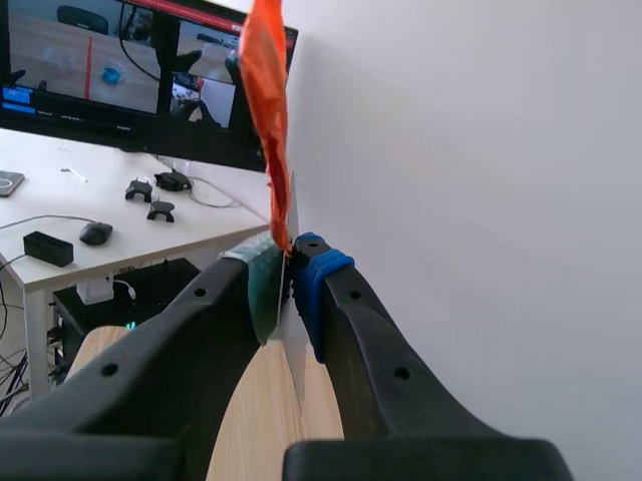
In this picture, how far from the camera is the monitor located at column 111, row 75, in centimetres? 89.4cm.
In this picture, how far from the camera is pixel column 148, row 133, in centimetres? 98.7cm.
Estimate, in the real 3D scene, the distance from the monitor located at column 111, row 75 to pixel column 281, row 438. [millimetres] 861mm.
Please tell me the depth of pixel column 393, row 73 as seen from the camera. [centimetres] 82.1cm.
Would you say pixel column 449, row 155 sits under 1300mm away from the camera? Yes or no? Yes.
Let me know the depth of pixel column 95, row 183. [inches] 48.2in.
